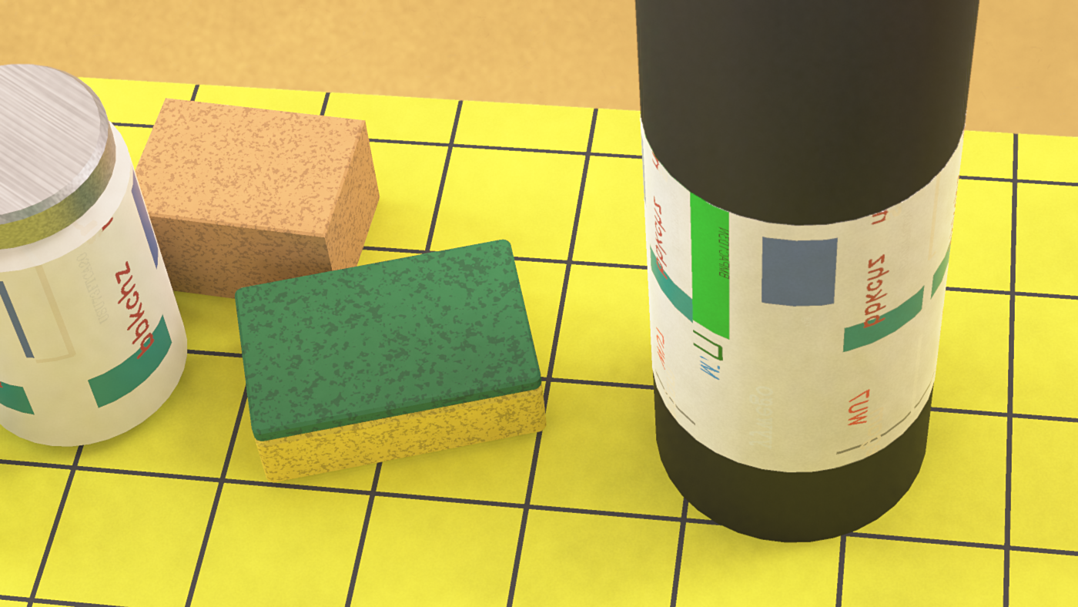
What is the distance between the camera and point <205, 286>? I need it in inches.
30.6 inches
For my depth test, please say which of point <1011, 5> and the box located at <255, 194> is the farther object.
point <1011, 5>
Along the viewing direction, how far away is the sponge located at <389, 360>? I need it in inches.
28.4 inches
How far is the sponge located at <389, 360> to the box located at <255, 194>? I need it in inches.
3.1 inches
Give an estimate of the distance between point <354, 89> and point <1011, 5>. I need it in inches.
22.7 inches
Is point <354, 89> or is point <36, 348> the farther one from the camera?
point <354, 89>
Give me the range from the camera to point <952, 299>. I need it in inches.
29.9 inches
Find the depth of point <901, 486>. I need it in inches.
27.8 inches
